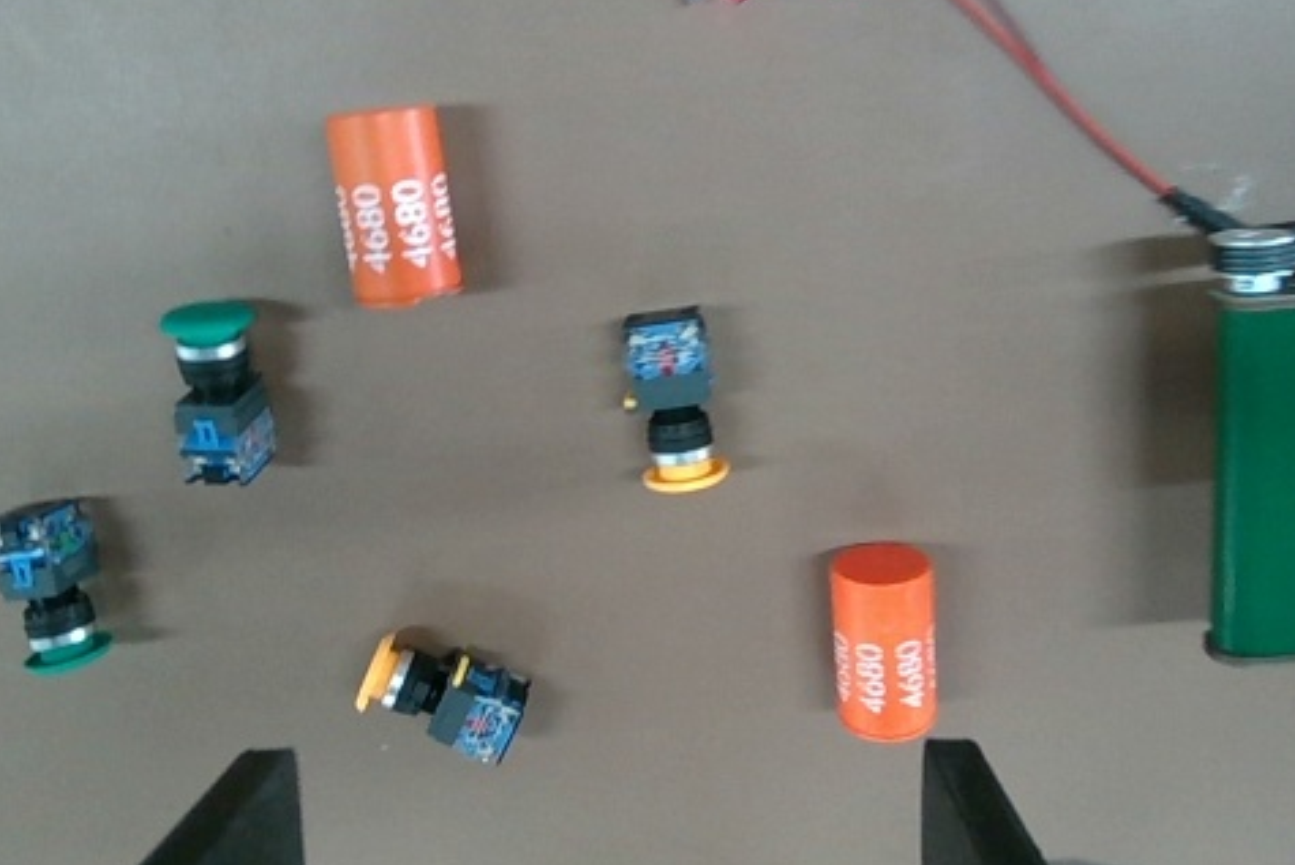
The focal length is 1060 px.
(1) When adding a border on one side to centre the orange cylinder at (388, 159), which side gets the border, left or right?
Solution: Left.
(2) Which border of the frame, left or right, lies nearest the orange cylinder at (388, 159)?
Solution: Left.
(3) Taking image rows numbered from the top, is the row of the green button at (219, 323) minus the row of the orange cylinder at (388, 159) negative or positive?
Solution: Positive.
